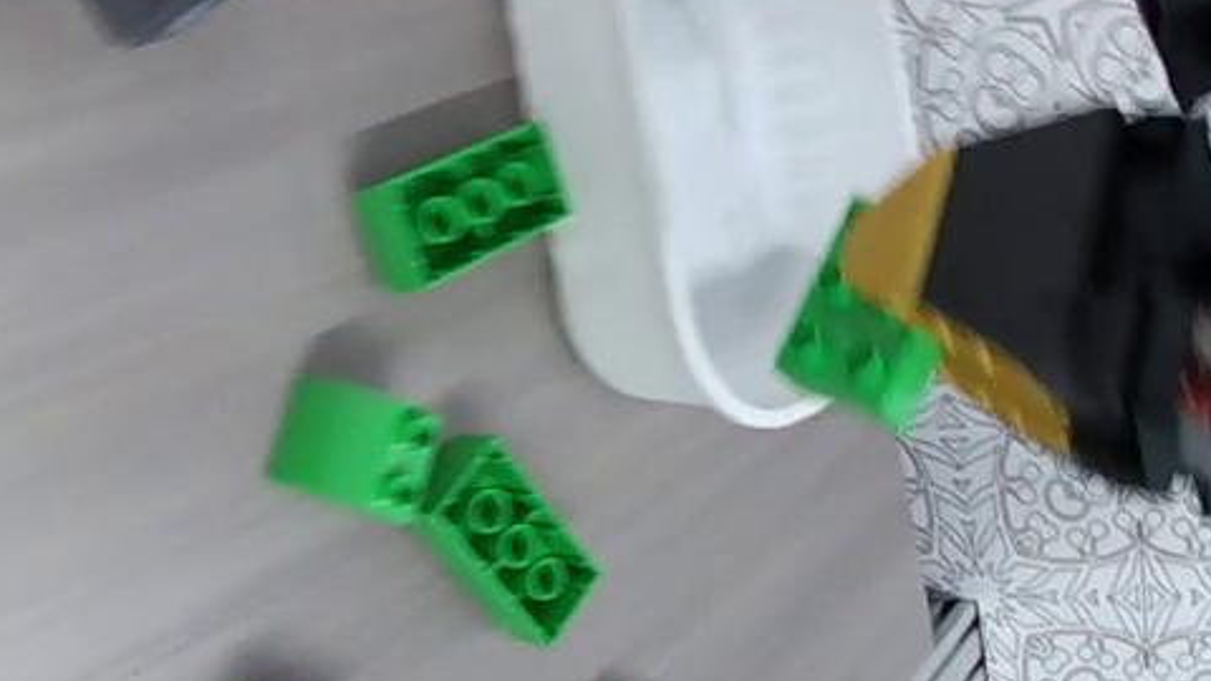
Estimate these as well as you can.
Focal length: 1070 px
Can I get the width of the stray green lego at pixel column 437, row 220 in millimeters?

32 millimeters

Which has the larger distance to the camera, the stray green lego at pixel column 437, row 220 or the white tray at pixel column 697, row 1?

the white tray

